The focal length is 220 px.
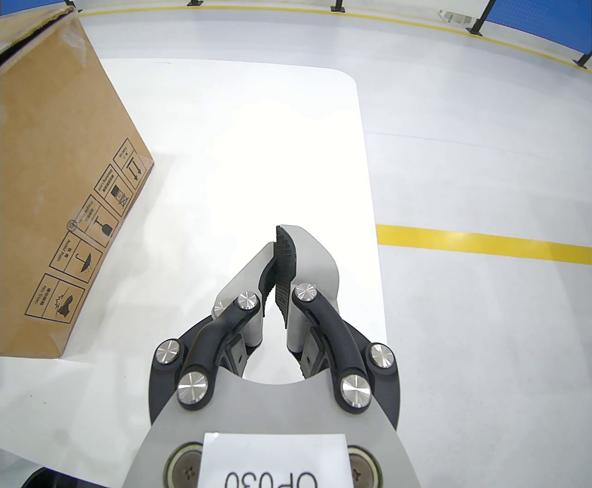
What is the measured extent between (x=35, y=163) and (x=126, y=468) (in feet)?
0.795

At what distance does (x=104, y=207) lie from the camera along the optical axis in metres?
0.226

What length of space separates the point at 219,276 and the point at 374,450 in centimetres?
19.8

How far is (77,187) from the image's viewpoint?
19.2 centimetres

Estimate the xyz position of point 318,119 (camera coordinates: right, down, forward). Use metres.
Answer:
(0.055, -0.186, 0.338)

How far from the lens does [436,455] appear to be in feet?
2.029

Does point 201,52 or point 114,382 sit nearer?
point 114,382

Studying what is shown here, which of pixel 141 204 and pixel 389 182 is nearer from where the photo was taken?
pixel 141 204

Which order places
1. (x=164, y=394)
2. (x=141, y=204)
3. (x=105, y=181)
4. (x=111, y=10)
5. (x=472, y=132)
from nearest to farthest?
(x=164, y=394) → (x=105, y=181) → (x=141, y=204) → (x=472, y=132) → (x=111, y=10)

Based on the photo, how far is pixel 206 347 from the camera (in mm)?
69

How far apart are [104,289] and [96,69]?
21.1cm

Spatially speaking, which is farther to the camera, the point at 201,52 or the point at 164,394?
the point at 201,52

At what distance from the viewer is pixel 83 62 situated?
17.5cm

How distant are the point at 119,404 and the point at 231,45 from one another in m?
2.250

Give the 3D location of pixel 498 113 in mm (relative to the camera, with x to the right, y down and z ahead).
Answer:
(1519, -886, 1386)

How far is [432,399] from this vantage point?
2.278ft

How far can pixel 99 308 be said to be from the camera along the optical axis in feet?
0.699

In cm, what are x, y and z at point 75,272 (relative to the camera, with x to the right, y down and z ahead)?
(-19.0, 3.0, 20.0)

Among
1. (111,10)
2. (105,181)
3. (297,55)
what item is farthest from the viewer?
(111,10)

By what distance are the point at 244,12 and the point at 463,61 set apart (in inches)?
79.10

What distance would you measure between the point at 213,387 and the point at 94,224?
9.22 inches

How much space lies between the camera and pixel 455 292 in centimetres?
86.9

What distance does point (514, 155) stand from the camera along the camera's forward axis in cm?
122.7
